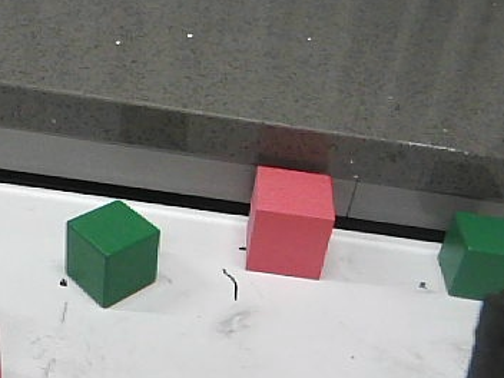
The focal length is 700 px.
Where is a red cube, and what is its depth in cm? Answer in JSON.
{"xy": [292, 212], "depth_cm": 51.2}
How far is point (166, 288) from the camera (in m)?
0.51
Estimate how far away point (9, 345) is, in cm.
45.1
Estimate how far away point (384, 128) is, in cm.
57.0
